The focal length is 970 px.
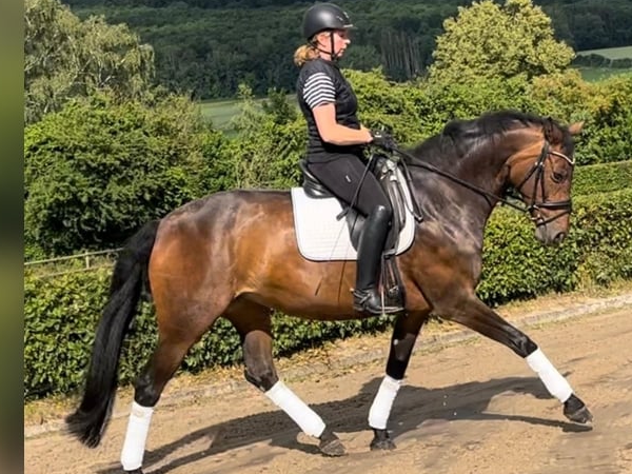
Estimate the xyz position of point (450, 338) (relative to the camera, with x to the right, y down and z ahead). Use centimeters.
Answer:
(176, 133, 1270)

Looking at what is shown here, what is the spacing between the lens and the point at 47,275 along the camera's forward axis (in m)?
11.2

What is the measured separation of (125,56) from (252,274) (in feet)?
165

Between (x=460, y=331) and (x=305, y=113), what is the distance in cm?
656

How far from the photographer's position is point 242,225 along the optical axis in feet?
23.5

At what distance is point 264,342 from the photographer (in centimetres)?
760

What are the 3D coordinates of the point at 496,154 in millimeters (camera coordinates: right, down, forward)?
(1391, -637, 7472)

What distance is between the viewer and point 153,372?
7.06 metres

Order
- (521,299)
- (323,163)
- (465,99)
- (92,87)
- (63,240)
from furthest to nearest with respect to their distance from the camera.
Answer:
(92,87), (465,99), (63,240), (521,299), (323,163)

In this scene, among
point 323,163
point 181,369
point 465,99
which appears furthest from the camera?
point 465,99

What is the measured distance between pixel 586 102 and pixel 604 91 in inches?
35.0

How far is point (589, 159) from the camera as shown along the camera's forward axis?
3559 cm

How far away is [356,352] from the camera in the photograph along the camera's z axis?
12.3 meters

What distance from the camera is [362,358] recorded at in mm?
12126

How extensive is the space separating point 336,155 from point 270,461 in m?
2.50

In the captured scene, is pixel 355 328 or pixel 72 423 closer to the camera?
pixel 72 423

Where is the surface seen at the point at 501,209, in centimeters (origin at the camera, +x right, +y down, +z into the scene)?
(298, -45, 1553)

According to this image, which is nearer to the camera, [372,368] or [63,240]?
[372,368]

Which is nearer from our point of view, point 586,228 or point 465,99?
point 586,228

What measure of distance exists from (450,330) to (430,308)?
19.1 ft

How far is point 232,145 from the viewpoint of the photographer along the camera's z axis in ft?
125

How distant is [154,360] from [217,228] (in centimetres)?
107

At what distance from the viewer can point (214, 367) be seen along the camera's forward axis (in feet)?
37.9
